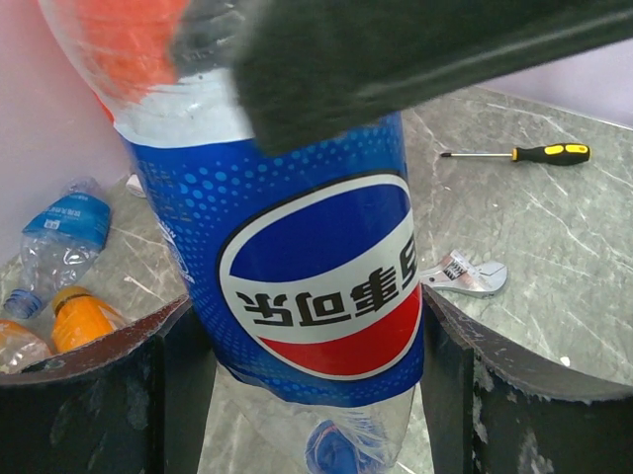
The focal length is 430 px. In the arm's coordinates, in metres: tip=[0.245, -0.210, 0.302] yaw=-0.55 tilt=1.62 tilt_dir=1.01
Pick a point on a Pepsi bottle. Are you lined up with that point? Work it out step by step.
Pepsi bottle: at (316, 261)
Where the gripper would land if lowered straight down: below the picture
Gap right in the picture ~ 0.006 m
Gap up in the picture ~ -0.034 m (measured parallel to the ground, though from here the point appears above the landing spot)
Picture right, in the arm's axes = (cos(yaw), sin(yaw)) = (cos(-0.55), sin(-0.55)) = (0.853, -0.523)
Picture up, in the arm's axes = (-sin(yaw), cos(yaw)) = (0.523, 0.853)
Move = gap right * picture right + gap up * picture up = 0.006 * (0.853, -0.523) + (-0.034) * (0.523, 0.853) = (-0.013, -0.032) m
Goal = tip + move = (0.245, -0.210) + (-0.013, -0.032) = (0.232, -0.242) m
Length of the move = sqrt((-0.013)**2 + (-0.032)**2) = 0.035 m
Lined up (within 0.02 m)? 0.035 >= 0.02, so no
